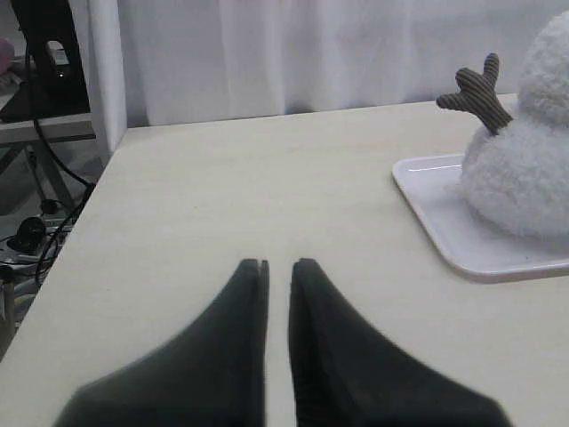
lens-to-flat white rectangular tray at (427,190) distance	47.4 centimetres
the spot at (244,296) to the spot at (383,248) straight line	33.3 centimetres
lens-to-spot at (375,365) distance	6.7 centimetres
